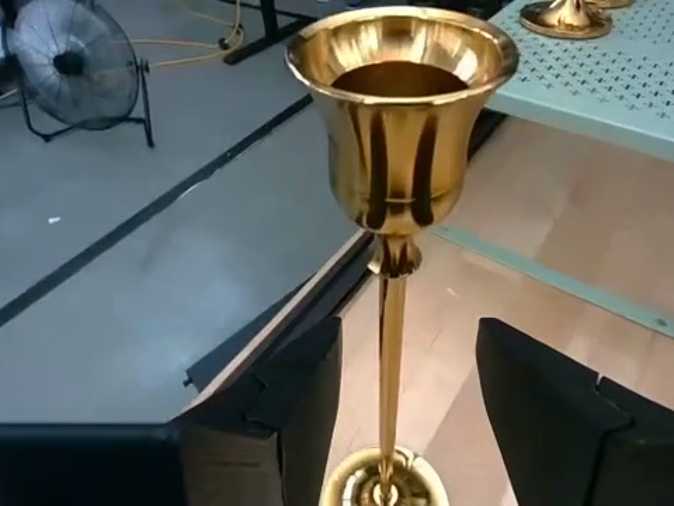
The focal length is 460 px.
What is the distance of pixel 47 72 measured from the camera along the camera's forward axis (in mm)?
1925

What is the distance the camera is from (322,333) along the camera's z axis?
0.094 m

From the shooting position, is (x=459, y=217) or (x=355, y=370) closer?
(x=355, y=370)

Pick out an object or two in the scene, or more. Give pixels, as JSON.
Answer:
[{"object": "cup", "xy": [399, 99]}, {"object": "thin stem", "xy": [391, 352]}]

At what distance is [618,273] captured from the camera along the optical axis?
0.336 meters

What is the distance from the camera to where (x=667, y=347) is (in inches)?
11.36

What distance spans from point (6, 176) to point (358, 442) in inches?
87.20

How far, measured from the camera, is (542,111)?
258 mm

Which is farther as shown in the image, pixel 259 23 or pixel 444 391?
pixel 259 23

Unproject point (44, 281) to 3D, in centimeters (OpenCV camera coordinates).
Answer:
(-94.6, 9.4, 152.5)

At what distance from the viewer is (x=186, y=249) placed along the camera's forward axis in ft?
5.187

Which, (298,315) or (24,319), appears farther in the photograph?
(24,319)

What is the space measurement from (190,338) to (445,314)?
113.7cm

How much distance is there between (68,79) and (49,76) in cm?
7.3

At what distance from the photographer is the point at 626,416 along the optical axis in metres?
0.058

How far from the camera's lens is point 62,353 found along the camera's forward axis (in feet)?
4.351

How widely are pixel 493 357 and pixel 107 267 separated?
1.653 m

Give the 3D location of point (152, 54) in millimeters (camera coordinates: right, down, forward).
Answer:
(-1078, -1166, 2738)
